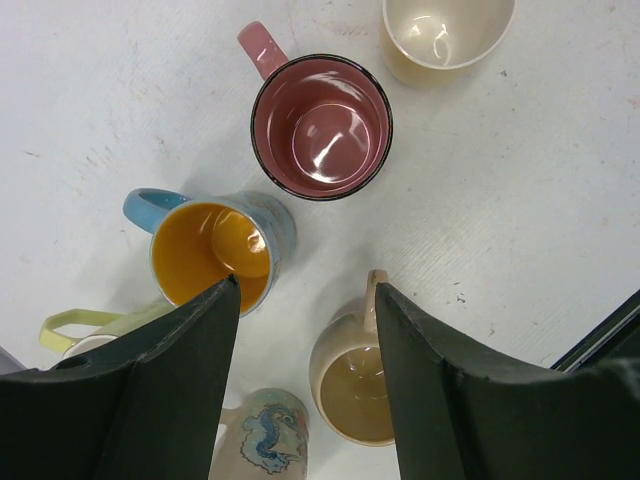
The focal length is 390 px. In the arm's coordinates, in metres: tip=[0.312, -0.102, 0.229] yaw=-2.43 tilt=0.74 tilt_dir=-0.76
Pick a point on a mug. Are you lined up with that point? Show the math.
Mug: at (321, 115)
Where the gripper would land if it went straight down: (337, 229)
Offset right in the image ~ -0.014 m
Offset up in the image ~ 0.099 m
Image right, in the arm's axes = (cos(yaw), sin(yaw)) = (cos(-2.43), sin(-2.43)) = (-0.757, -0.653)
Image up, in the arm's axes = (-sin(yaw), cos(yaw)) = (0.653, -0.757)
Move = offset right * image right + offset up * image up = -0.014 * (-0.757, -0.653) + 0.099 * (0.653, -0.757) = (0.075, -0.066) m
New position = tip + move = (0.312, -0.102) + (0.075, -0.066) = (0.387, -0.168) m
Distance to move = sqrt(0.075**2 + (-0.066)**2) = 0.100 m
Lined up (within 0.02 m)? 0.100 >= 0.02, so no
